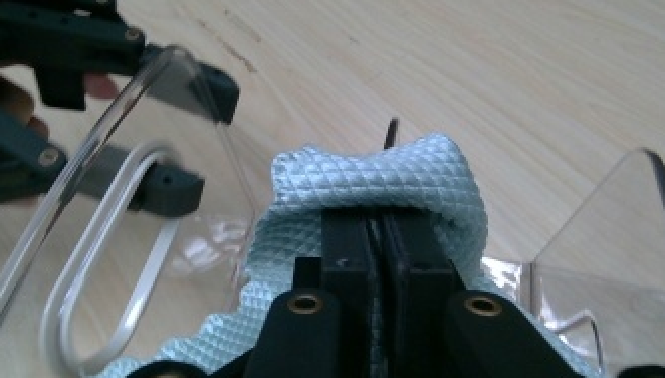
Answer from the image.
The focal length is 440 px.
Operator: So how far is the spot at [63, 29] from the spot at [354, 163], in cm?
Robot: Close to 13.6 cm.
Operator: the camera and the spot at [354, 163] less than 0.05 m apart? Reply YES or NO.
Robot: NO
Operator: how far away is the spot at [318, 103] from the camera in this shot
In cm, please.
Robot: 32.5 cm, roughly.
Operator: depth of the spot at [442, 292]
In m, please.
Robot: Approximately 0.074 m.
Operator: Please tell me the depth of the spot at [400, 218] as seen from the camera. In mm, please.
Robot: I'd estimate 94 mm.
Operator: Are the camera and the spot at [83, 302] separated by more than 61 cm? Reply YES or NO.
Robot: NO
